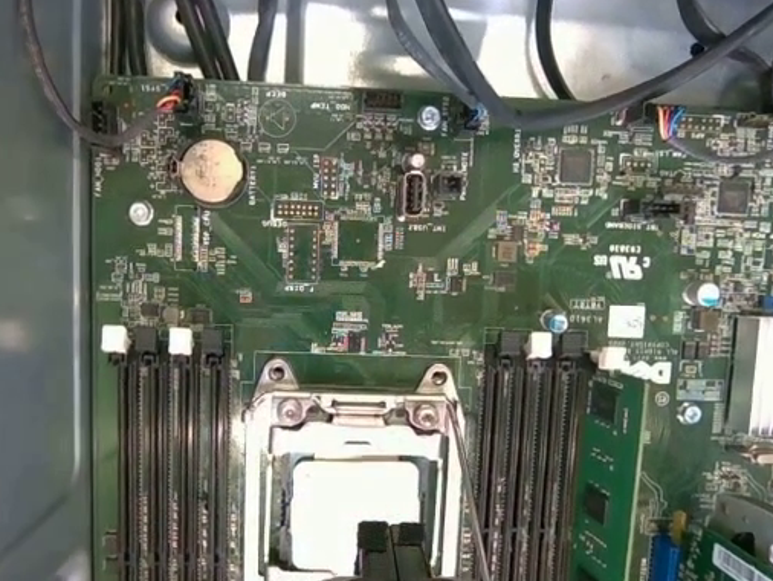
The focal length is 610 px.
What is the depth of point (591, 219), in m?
0.210
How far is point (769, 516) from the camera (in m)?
0.177
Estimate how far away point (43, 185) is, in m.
0.171
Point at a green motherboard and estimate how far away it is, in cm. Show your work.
Pixel: (353, 236)
Endpoints: (96, 368), (734, 363)
Apparent size = sqrt((734 - 96)**2 + (368 - 363)**2) = 638 px
Physical size ~ 22.5 cm
Depth = focal length * physical size / apparent size = 610 * 22.5 / 638 = 21.5 cm
